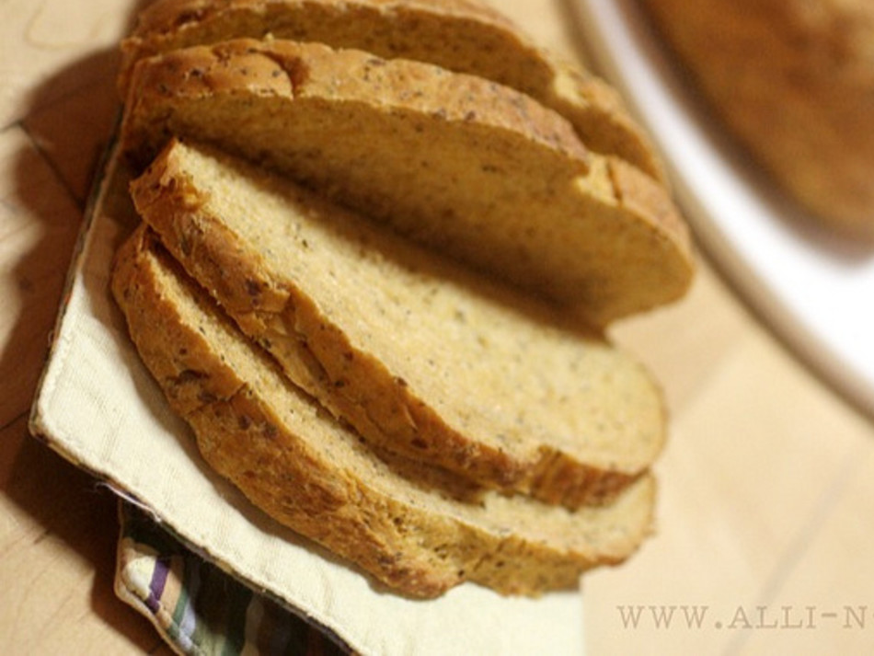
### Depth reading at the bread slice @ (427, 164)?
It's 32.6 cm away.

